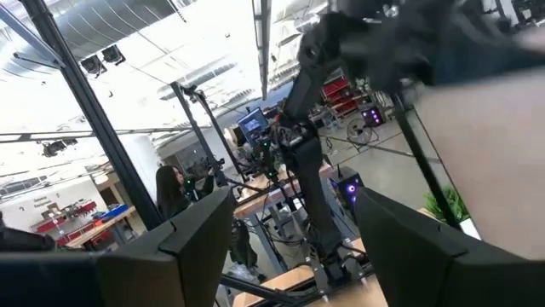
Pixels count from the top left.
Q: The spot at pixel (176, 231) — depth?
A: 7 cm
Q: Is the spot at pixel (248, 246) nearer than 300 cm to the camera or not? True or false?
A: true
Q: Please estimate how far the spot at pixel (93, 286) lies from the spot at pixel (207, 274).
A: 5 cm
